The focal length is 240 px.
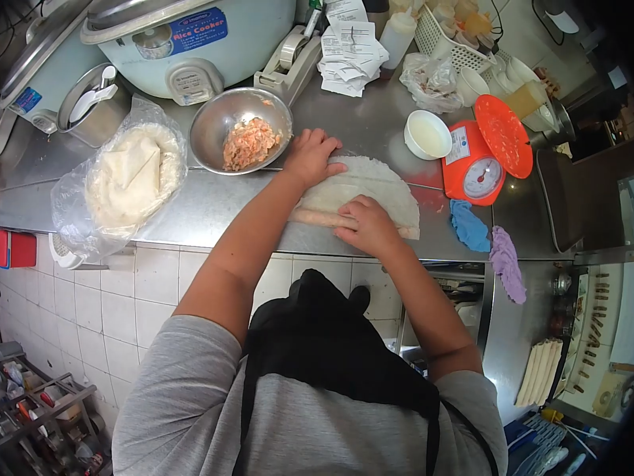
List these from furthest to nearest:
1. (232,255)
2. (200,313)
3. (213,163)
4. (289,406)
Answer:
(213,163)
(232,255)
(200,313)
(289,406)

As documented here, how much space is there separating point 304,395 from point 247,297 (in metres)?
0.134

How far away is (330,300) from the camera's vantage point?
751 millimetres

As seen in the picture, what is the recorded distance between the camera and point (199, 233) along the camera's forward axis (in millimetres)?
390

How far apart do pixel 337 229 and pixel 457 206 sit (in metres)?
0.273

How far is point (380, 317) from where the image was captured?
1225 mm

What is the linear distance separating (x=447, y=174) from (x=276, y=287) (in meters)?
0.966

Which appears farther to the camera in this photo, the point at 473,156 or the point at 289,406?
the point at 473,156

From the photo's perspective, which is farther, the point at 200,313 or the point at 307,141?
the point at 307,141

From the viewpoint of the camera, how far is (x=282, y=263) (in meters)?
1.205

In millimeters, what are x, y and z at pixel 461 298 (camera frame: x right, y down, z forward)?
(523, 213, 747)

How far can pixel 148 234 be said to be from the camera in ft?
1.245

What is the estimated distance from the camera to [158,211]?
37.8 centimetres

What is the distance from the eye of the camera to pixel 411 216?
0.438m

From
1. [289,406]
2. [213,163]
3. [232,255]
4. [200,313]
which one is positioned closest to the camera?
[289,406]

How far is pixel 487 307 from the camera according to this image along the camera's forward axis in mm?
470

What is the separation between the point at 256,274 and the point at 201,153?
220 mm

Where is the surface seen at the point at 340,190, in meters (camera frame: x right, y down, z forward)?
(0.042, -0.083, 0.421)

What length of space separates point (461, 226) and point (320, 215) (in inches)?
11.69

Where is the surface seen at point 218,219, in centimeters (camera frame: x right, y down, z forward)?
(-17.0, -3.3, 39.6)

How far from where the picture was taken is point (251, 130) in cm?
40.1

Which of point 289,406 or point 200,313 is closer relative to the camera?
point 289,406

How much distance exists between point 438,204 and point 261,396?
469 mm
